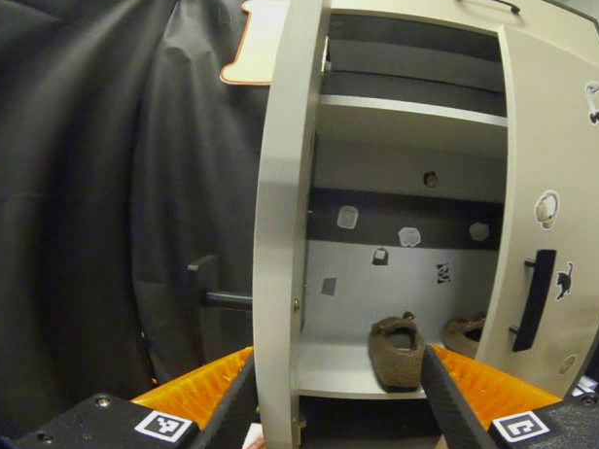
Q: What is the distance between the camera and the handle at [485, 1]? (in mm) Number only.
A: 299
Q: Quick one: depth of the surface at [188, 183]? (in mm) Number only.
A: 697
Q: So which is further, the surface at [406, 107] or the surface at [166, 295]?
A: surface at [166, 295]
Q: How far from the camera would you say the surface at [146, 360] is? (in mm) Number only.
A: 704
